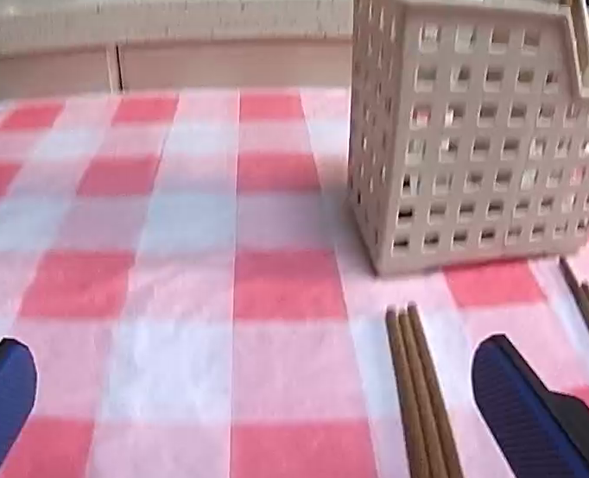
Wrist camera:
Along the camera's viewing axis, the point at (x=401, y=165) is 23.9 centimetres out.
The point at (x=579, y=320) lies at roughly 25.5 centimetres from the camera.
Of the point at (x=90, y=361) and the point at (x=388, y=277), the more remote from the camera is the point at (x=388, y=277).
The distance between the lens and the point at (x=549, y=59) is 21.5 centimetres.
